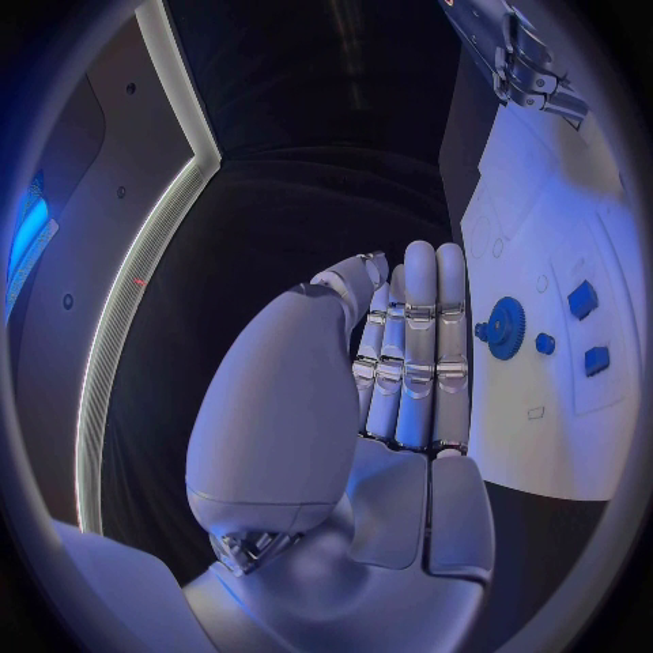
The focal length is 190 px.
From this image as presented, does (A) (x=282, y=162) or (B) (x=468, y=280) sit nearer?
(B) (x=468, y=280)

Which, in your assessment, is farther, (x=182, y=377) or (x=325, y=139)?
(x=325, y=139)

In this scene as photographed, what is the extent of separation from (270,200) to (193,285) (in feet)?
1.732

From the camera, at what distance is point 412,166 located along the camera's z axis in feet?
2.962

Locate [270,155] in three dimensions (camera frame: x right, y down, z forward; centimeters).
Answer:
(-42.0, -98.0, 106.3)

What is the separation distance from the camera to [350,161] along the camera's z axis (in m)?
0.943

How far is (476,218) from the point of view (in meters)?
0.242

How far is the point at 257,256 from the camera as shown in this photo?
76.0cm

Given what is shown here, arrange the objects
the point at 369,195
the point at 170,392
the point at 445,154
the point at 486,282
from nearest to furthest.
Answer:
the point at 486,282, the point at 445,154, the point at 170,392, the point at 369,195

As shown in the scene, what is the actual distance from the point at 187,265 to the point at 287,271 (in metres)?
0.604

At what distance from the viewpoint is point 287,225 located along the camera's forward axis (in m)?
0.804

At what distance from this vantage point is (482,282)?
0.729 ft

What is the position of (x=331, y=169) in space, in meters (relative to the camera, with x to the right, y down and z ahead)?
(0.013, -0.736, 0.927)

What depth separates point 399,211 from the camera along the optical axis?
2.569 ft

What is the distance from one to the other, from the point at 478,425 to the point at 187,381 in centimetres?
90.1

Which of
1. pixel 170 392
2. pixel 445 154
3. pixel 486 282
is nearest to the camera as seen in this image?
pixel 486 282

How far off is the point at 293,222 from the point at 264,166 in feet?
1.895

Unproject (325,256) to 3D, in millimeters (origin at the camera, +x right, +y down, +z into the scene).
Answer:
(-13, -230, 726)

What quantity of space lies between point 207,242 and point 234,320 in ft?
1.545

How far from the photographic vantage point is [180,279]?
2.538ft

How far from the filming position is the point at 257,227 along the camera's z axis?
82.1cm

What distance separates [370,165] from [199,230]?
3.473ft

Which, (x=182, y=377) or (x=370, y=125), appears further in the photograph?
(x=370, y=125)
